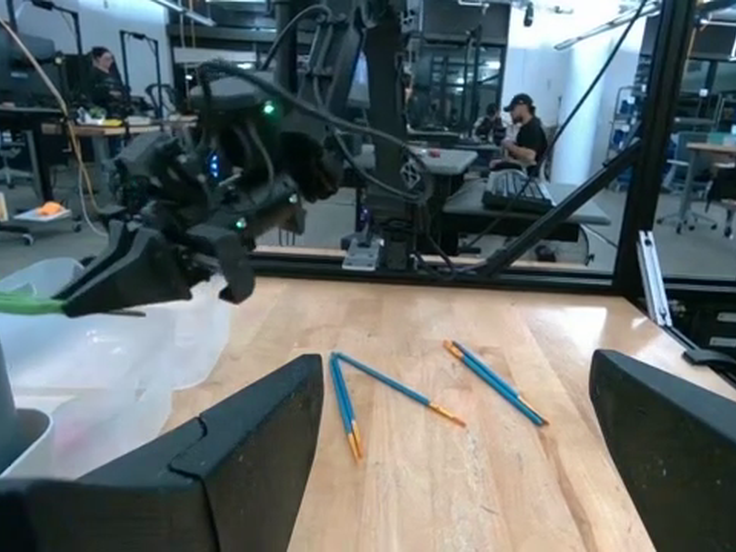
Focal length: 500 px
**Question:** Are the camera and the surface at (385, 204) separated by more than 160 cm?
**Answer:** nope

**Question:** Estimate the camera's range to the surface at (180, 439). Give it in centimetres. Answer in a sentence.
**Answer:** The depth is 6.9 cm.

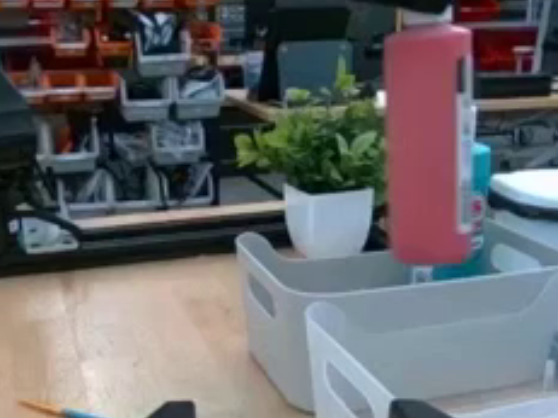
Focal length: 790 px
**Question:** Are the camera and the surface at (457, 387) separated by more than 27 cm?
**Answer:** yep

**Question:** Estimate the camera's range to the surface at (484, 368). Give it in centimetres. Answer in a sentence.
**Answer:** The depth is 48.3 cm.

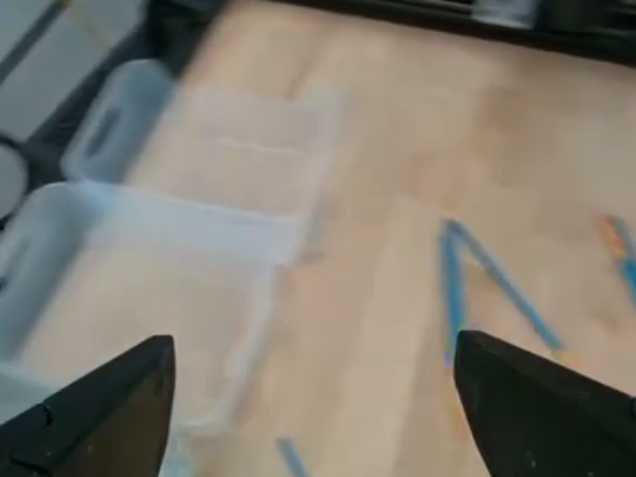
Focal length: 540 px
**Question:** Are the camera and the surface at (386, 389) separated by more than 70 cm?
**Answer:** nope

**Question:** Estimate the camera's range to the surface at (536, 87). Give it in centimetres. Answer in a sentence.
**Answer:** The depth is 57.3 cm.

